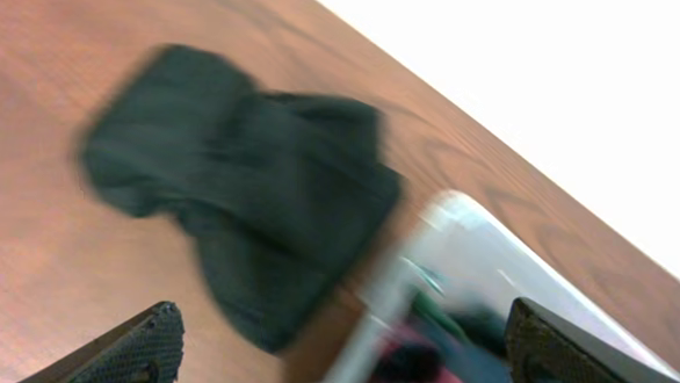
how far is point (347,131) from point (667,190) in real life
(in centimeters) 43.7
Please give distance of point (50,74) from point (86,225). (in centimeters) 16.1
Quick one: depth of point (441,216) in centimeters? 30.1
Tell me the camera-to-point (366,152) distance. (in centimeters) 41.0
